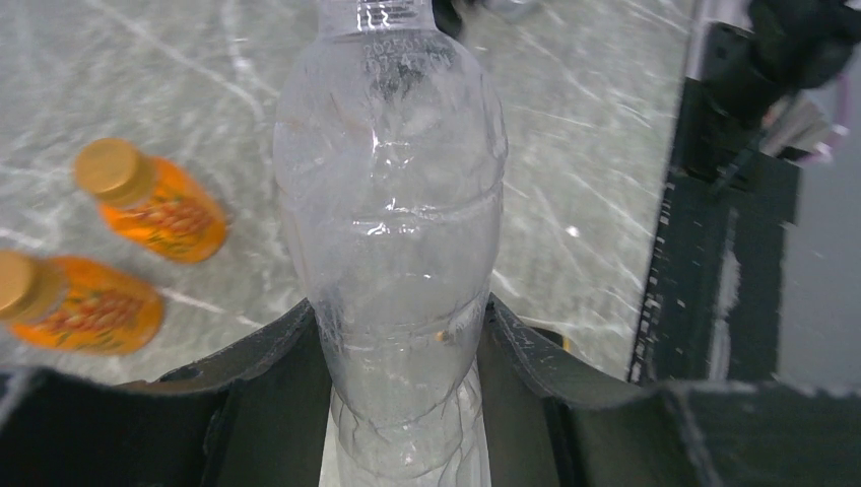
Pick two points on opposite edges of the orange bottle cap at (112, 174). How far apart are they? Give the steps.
True size ≈ 3.8 cm
Edges: (97, 198), (133, 146)
Apparent size = √((133 − 97)² + (198 − 146)²) = 63 px
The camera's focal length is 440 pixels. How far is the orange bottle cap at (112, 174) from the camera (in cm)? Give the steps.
Distance = focal length × true size ÷ apparent size = 440 × 3.8 ÷ 63 = 26.5 cm
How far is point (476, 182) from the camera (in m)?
0.10
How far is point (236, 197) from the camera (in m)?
0.39
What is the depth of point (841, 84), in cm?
46.7
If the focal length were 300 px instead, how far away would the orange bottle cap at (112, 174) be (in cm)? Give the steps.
Distance = focal length × true size ÷ apparent size = 300 × 3.8 ÷ 63 = 18.1 cm
